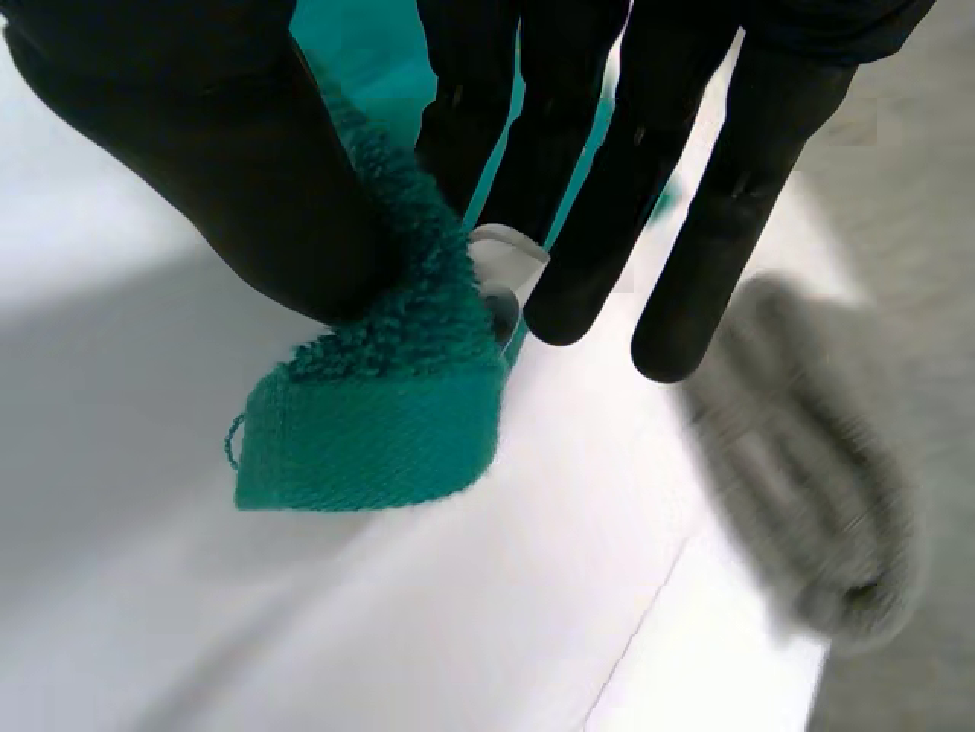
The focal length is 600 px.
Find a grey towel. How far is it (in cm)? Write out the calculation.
Location: (789, 397)
Opposite edges: (754, 279), (866, 646)
Span in the image = sqrt((866 - 754)^2 + (646 - 279)^2) = 384 px
True span ≈ 18.3 cm
Distance = focal length * true span / span in the image = 600 * 18.3 / 384 = 28.6 cm
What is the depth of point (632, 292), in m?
0.335
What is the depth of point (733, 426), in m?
0.308
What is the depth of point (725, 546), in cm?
31.5
